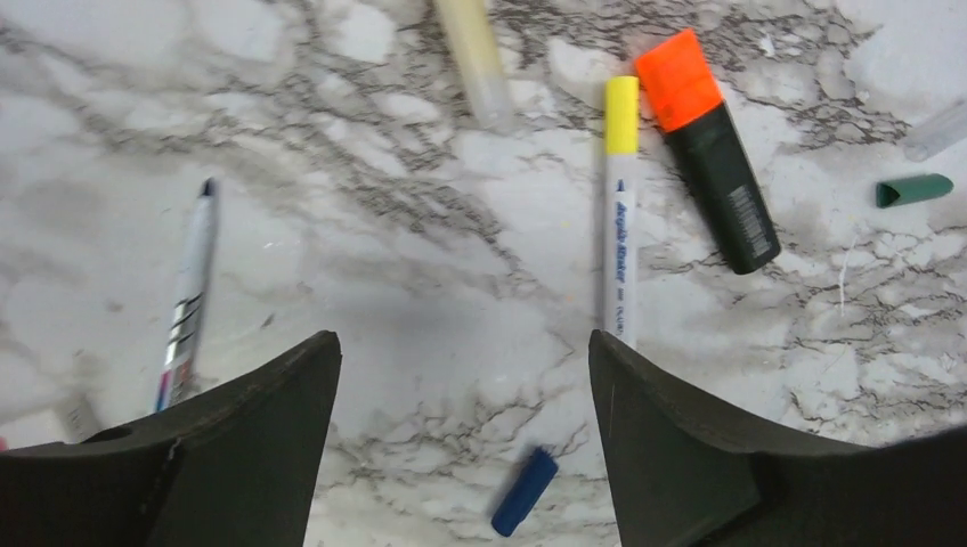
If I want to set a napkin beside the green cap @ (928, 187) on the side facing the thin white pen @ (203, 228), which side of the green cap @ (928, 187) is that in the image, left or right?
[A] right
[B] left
B
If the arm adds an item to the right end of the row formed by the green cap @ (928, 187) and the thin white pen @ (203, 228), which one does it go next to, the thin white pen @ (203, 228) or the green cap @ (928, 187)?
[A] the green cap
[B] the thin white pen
A
